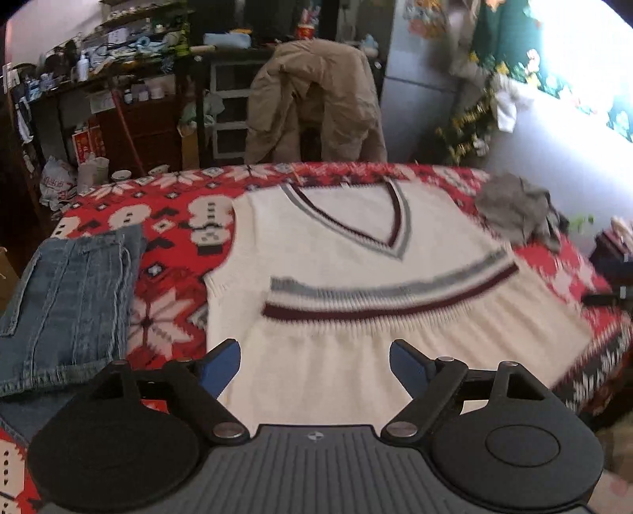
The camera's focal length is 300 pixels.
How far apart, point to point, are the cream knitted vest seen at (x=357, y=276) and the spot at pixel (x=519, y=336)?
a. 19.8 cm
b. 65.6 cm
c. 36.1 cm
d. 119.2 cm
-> a
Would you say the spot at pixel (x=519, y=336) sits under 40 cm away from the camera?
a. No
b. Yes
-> b
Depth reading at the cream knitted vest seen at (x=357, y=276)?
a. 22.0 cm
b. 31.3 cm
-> b
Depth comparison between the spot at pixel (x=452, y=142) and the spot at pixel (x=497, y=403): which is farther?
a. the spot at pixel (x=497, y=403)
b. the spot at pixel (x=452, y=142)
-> b
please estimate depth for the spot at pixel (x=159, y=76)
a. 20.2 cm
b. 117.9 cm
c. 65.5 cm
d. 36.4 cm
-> b
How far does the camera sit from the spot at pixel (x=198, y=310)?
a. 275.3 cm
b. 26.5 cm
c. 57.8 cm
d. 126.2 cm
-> b
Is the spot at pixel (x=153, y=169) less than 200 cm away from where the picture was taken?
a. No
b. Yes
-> b
